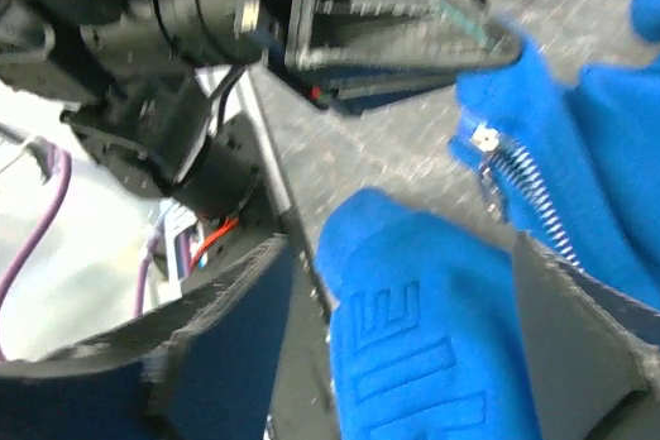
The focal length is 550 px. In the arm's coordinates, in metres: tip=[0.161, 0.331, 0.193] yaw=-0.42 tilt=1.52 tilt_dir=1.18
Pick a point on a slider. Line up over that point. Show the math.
Slider: pixel (486, 139)
Where the gripper would land: (551, 406)
Gap right in the image ≈ 0.017 m (measured in the arm's xy plane; from this camera angle, the point appears left of the landing spot)
Gap up in the image ≈ 0.061 m
Image right, in the arm's axes = (cos(yaw), sin(yaw)) = (cos(-0.42), sin(-0.42)) = (0.913, -0.408)
Image up, in the arm's axes = (-sin(yaw), cos(yaw)) = (0.408, 0.913)
Move = gap right × image right + gap up × image up = 0.017 × (0.913, -0.408) + 0.061 × (0.408, 0.913) = (0.040, 0.049) m
Goal = tip + move = (0.161, 0.331) + (0.040, 0.049) = (0.201, 0.380) m
Distance to move = √(0.040² + 0.049²) = 0.063 m
Lined up before moving (within 0.02 m)? 0.063 ≥ 0.02, so no
